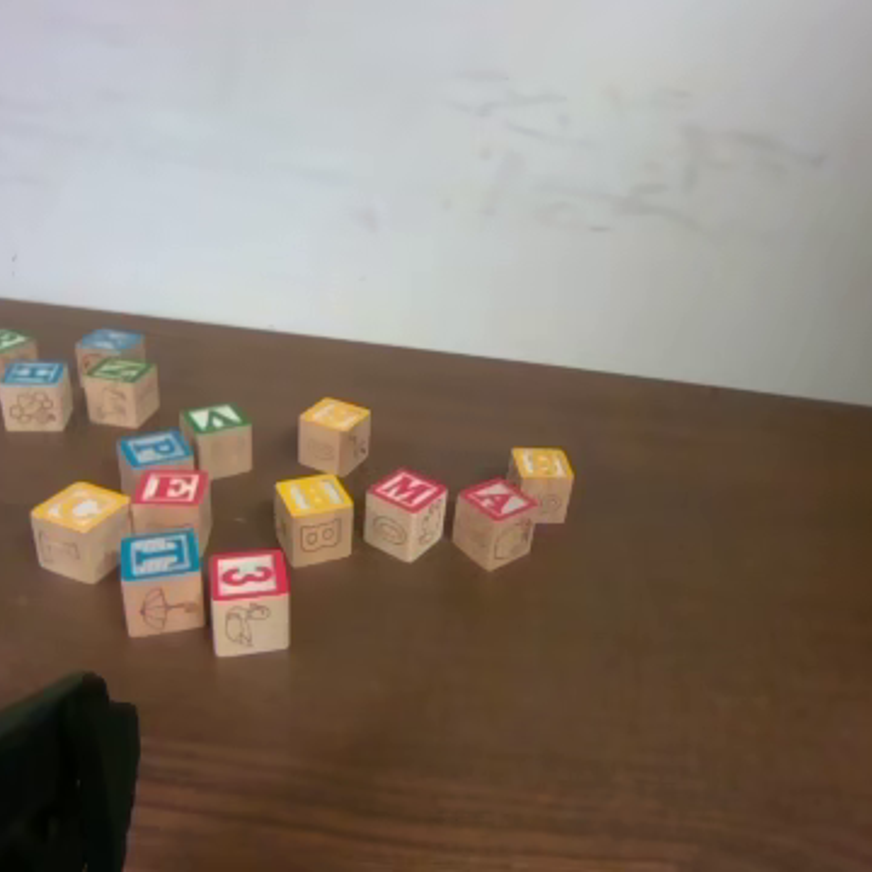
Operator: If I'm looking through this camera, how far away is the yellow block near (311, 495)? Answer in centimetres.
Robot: Around 38.3 cm.
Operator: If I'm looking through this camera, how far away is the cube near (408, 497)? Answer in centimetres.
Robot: Around 39.2 cm.
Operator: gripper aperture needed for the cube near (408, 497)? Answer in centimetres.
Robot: I'd say 4.0 cm.
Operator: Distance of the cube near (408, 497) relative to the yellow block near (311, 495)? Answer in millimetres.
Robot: I'd say 47 mm.
